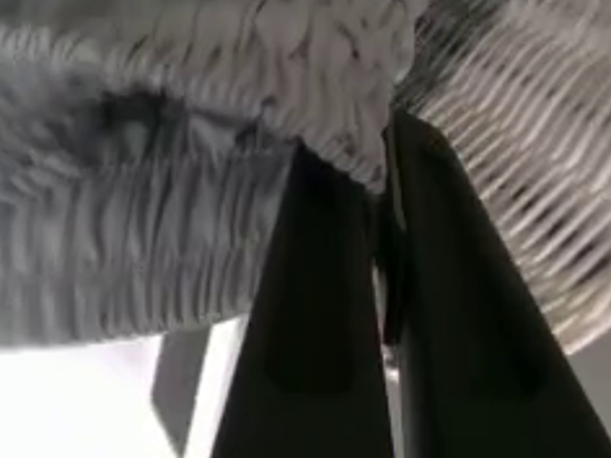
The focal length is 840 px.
Of the spot at pixel <552, 65> and the spot at pixel <125, 371>, the camera is closer to the spot at pixel <552, 65>.
From where the picture was taken, the spot at pixel <534, 221> is about thirty-two centimetres away.
From the viewpoint of this photo, the spot at pixel <529, 200> is thirty-two centimetres away.
